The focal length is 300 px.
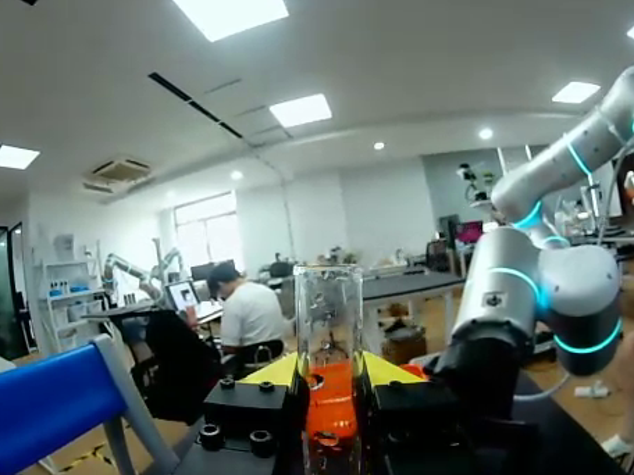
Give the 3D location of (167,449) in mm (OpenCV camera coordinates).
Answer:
(-153, 210, 210)

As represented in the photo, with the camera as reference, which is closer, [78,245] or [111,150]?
[111,150]

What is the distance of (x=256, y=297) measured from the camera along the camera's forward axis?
1.76m

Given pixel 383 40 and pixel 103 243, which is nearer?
pixel 383 40

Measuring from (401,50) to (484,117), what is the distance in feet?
6.71

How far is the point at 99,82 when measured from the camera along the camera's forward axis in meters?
1.62

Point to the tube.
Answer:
[328,342]

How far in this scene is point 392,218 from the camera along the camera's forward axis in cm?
506.8

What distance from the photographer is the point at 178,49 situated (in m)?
1.65

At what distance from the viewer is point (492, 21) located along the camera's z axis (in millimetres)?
1577

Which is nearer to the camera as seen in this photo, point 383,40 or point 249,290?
point 249,290

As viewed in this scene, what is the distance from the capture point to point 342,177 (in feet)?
17.12

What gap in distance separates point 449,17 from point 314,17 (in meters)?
1.03

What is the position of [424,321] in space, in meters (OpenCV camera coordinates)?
(1.312, 1.027, 3.341)

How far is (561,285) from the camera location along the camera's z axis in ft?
0.80

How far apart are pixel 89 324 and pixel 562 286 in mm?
4976

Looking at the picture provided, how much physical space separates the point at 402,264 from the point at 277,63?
2.73m

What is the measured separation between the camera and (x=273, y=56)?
6.643 feet
